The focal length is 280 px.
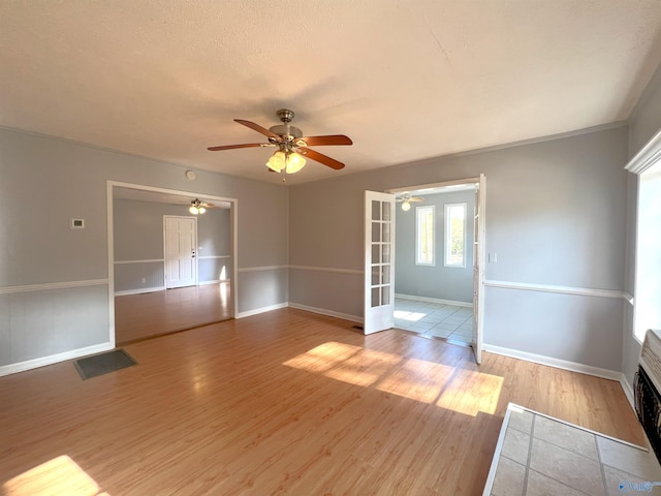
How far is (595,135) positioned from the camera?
286cm

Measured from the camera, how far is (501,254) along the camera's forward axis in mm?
3426

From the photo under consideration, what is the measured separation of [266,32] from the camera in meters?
1.56

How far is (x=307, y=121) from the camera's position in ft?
8.85

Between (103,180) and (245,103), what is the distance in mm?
2556

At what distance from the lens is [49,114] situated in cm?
258

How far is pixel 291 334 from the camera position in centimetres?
423

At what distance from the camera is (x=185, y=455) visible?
1.85 m

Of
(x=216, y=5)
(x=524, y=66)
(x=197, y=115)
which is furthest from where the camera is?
(x=197, y=115)

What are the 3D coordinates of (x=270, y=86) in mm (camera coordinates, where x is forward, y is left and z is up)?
(2084, 454, 1215)

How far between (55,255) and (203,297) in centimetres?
398

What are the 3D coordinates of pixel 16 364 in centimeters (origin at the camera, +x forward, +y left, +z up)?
(298, 338, -125)

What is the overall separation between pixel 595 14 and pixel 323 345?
375 centimetres

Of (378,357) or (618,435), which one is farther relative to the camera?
(378,357)

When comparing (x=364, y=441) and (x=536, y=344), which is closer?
(x=364, y=441)

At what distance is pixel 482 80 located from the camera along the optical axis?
2.03 metres

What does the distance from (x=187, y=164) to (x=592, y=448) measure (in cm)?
537

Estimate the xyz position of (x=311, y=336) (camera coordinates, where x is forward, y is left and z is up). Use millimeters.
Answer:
(4141, 285, -1319)

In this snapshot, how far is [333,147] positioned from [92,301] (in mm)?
3630

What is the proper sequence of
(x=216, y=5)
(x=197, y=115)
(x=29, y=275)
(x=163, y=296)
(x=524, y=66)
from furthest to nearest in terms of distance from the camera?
(x=163, y=296), (x=29, y=275), (x=197, y=115), (x=524, y=66), (x=216, y=5)

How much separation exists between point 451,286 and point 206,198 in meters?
5.42

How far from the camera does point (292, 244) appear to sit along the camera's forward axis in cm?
588

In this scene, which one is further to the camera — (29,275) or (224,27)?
(29,275)
